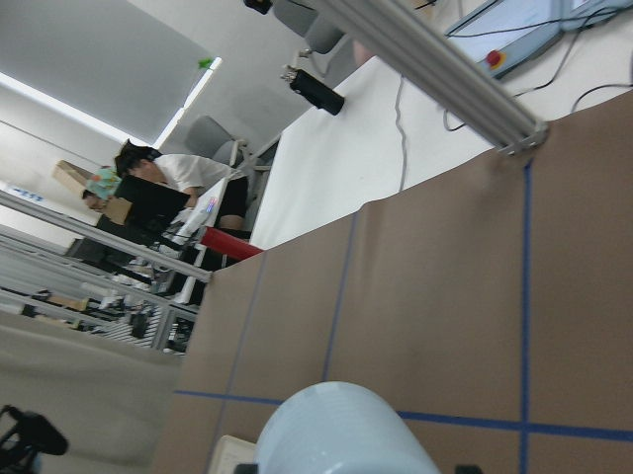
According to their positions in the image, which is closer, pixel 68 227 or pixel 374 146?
pixel 374 146

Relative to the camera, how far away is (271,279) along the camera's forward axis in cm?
119.4

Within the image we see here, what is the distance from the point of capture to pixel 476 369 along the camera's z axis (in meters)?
0.588

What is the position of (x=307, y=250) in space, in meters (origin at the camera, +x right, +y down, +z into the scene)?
(-0.025, 0.036, 1.097)

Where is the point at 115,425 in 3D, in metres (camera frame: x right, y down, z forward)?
(-0.826, 0.775, 1.863)

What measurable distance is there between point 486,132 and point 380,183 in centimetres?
51.2

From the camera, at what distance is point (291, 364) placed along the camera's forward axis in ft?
3.132

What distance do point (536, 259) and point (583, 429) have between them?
0.205m

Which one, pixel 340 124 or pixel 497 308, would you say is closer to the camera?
pixel 497 308

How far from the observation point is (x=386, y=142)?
119.7 cm

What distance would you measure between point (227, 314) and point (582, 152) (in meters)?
1.029

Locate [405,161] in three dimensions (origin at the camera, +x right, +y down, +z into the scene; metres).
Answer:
(0.209, -0.178, 1.094)

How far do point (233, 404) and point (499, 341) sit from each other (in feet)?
2.388

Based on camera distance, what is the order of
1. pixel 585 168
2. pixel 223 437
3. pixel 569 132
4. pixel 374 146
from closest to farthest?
pixel 585 168 < pixel 569 132 < pixel 223 437 < pixel 374 146

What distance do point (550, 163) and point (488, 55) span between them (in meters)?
0.396

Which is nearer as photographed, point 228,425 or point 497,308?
point 497,308

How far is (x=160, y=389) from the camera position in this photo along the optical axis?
1988 millimetres

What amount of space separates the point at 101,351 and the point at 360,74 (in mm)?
1500

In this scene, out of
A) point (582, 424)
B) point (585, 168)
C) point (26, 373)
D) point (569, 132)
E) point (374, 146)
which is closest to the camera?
point (582, 424)

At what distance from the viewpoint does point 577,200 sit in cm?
56.3

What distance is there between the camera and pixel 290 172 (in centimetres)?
167.5

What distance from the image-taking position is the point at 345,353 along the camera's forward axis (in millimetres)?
822

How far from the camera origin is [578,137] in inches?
23.48
